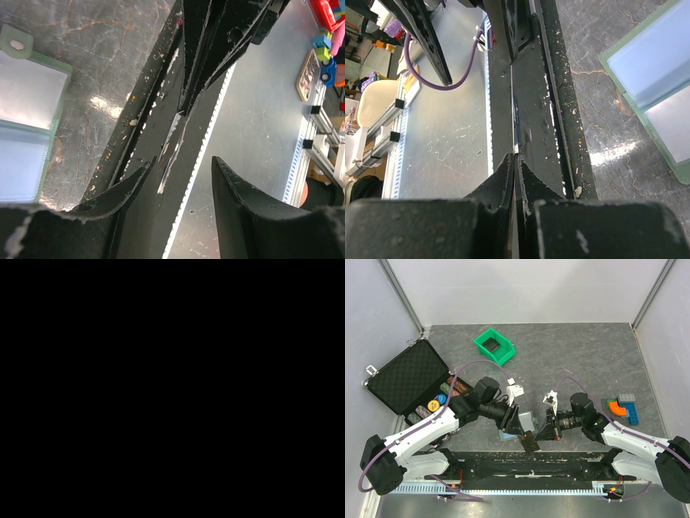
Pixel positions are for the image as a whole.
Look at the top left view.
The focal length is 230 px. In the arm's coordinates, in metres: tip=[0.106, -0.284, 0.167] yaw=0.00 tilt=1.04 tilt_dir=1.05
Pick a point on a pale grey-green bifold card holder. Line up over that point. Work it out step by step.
Pale grey-green bifold card holder: at (9, 92)
Spot straight below the gripper: (95, 143)
Offset right in the image ≈ -0.080 m
Offset up in the image ≈ 0.051 m
Image right, in the arm's axes = (cos(yaw), sin(yaw)) = (cos(0.00), sin(0.00)) = (1.000, 0.000)
Image up, in the arm's axes = (-sin(yaw), cos(yaw)) = (0.000, 1.000)
Move = offset right × image right + offset up × image up = -0.080 × (1.000, 0.000) + 0.051 × (0.000, 1.000) = (-0.080, 0.051) m
Goal = tip + move = (0.106, -0.284) + (-0.080, 0.051) = (0.026, -0.233) m
Distance to move = √((-0.080)² + 0.051²) = 0.095 m
Lined up before moving (within 0.02 m)? 0.095 ≥ 0.02, so no
